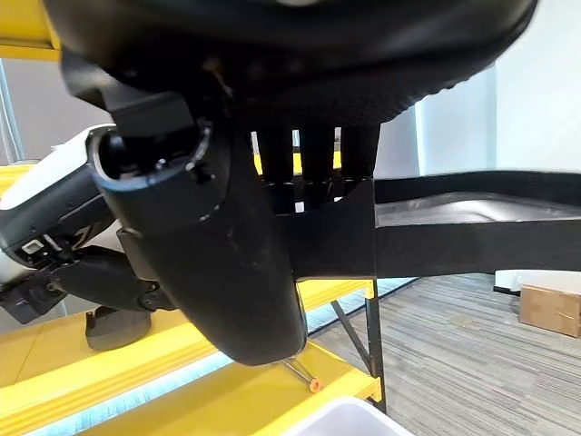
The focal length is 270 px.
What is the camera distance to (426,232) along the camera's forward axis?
0.08 m

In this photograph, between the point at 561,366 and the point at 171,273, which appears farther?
the point at 561,366

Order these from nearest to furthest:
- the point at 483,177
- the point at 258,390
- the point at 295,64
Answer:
the point at 295,64 < the point at 483,177 < the point at 258,390

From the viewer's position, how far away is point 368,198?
85 millimetres

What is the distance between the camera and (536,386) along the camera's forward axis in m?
1.08

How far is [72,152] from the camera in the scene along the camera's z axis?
169 millimetres

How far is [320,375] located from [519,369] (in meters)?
0.95

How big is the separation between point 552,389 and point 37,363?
1655 mm

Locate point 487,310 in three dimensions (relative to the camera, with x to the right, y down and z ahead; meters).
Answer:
(1.212, 0.515, 1.660)

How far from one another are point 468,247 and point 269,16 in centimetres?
8.0

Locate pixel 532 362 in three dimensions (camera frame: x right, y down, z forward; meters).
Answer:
(1.098, 0.619, 1.214)

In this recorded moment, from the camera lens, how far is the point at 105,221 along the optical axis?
0.17m

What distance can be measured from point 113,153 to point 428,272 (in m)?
0.09

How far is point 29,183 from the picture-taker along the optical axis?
0.538 ft

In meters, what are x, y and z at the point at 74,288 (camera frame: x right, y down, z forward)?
(-0.143, 0.042, 0.182)

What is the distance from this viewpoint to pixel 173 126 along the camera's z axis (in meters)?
0.05

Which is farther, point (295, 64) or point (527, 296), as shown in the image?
point (527, 296)

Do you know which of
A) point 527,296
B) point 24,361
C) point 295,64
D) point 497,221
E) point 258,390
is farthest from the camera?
point 527,296

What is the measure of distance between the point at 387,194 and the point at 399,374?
145.5cm

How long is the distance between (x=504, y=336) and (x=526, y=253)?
5.868 ft

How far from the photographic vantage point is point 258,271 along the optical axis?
6.8 cm

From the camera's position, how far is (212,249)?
0.205ft

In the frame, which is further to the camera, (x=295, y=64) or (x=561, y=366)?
(x=561, y=366)
